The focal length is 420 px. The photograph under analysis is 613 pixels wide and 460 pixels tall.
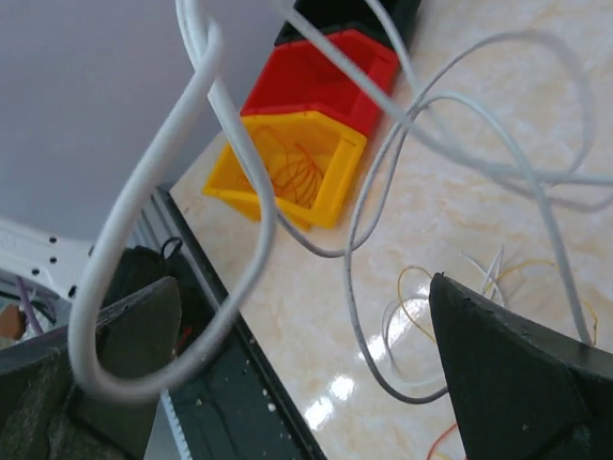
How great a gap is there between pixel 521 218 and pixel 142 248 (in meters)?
0.400

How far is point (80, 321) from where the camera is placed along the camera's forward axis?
84mm

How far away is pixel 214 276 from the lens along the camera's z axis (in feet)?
1.899

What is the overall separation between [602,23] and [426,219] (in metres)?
0.263

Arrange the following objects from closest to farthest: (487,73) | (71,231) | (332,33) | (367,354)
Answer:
(367,354)
(487,73)
(332,33)
(71,231)

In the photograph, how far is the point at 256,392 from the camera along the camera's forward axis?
0.451 meters

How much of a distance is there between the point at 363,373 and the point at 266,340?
12.9 centimetres

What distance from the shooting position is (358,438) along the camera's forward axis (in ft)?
1.216

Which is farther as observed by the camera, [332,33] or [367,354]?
[332,33]

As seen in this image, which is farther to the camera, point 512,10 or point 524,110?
point 512,10

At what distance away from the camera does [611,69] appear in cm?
38.2

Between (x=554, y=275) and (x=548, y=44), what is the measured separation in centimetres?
25.8

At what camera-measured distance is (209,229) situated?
2.061ft

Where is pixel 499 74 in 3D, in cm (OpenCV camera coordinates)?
(21.2, -17.1, 45.2)

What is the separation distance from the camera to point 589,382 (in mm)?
65

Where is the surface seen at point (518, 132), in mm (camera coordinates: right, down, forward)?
(211, -97, 409)

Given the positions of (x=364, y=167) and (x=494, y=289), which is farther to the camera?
(x=364, y=167)

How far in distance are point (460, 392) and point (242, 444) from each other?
373mm

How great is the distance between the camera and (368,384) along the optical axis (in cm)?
38.7

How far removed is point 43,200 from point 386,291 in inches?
23.77

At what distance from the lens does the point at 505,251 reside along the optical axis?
367 mm

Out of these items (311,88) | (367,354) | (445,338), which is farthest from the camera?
(311,88)

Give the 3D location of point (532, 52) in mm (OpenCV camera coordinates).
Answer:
(242, -190, 440)
